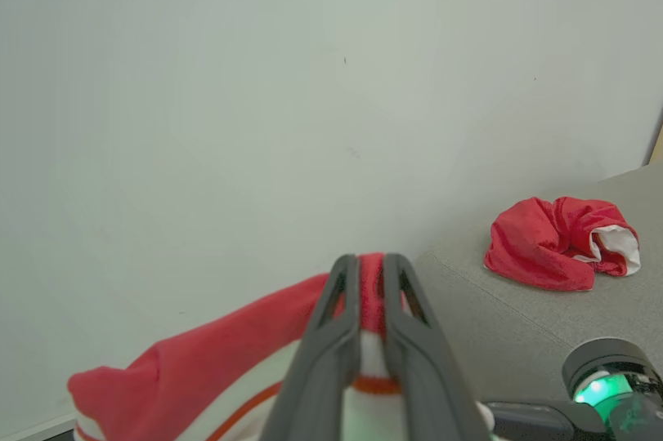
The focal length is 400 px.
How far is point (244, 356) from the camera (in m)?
0.128
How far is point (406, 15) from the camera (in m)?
0.712
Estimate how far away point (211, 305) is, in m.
0.719
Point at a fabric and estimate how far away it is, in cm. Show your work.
Pixel: (567, 239)
Edges: (562, 198), (562, 290)
Size in pixels = 290 − 198 = 92 px
Real size ≈ 13.1 cm
Depth = focal length × real size / size in pixels = 400 × 13.1 / 92 = 57.0 cm
